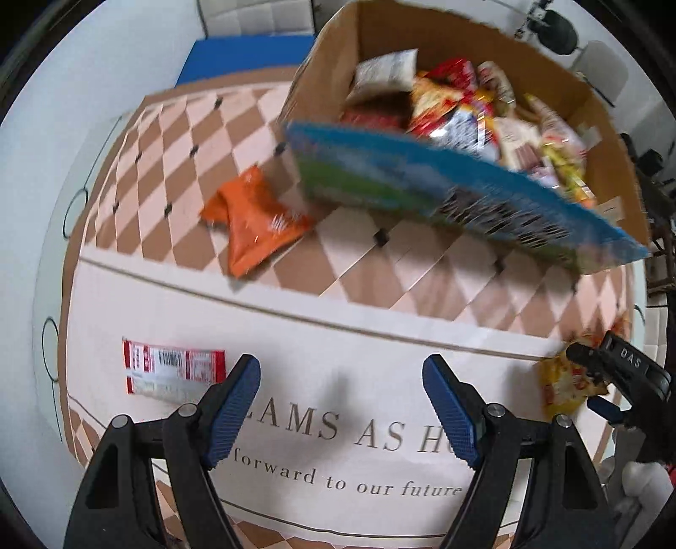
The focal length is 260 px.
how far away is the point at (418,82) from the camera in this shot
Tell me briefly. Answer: Estimated at 19.8 cm.
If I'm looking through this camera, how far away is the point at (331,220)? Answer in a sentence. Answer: The point at (331,220) sits about 22.4 cm away.
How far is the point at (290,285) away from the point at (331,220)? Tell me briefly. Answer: Straight line: 6.7 cm.
